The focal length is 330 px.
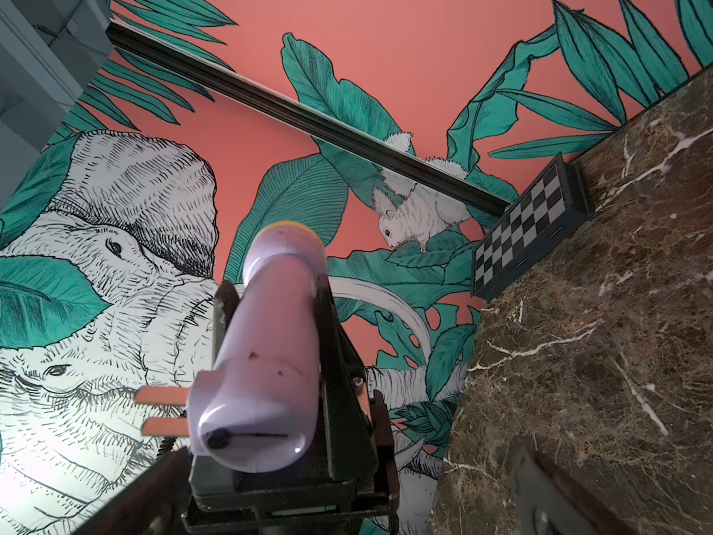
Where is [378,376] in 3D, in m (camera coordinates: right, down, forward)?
(0.044, 0.207, 0.659)

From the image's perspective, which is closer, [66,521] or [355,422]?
[355,422]

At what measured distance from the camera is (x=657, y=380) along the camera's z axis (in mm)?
308

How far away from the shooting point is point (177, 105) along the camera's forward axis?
28.11 inches

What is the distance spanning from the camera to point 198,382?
0.095m

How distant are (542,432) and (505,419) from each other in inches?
2.99

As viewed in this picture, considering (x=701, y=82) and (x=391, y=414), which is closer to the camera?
(x=701, y=82)

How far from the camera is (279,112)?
0.733 meters

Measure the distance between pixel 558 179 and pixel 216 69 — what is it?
0.711 m

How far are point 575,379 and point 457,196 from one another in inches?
18.42

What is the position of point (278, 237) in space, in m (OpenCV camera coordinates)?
(-0.042, -0.015, 0.175)

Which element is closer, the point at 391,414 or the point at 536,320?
the point at 536,320

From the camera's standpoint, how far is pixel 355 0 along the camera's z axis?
50.2 cm

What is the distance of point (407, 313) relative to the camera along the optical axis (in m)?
0.698

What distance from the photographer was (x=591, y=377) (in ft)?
1.230

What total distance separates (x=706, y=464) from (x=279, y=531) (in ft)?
1.057

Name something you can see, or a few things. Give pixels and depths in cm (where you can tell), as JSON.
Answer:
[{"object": "flashlight", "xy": [271, 343], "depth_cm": 10.7}, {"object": "plug", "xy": [166, 396]}]

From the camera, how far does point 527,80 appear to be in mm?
510
